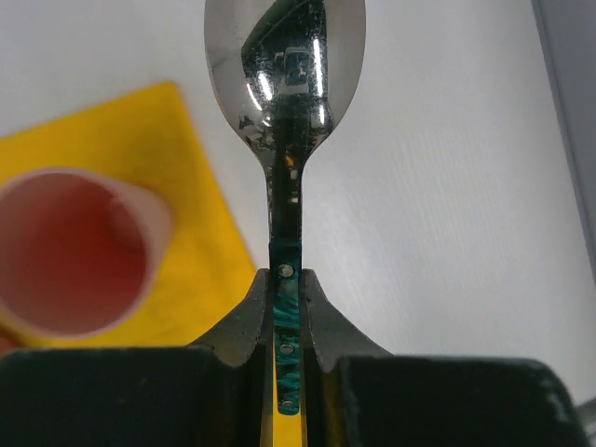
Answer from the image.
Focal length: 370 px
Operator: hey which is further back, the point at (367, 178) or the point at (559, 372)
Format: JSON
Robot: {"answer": "point at (559, 372)"}
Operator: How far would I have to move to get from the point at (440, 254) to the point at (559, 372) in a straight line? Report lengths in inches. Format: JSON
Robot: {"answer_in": 7.8}
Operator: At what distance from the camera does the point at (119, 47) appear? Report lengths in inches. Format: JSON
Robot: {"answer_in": 11.4}
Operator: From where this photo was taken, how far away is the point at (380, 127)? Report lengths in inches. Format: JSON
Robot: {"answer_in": 12.8}
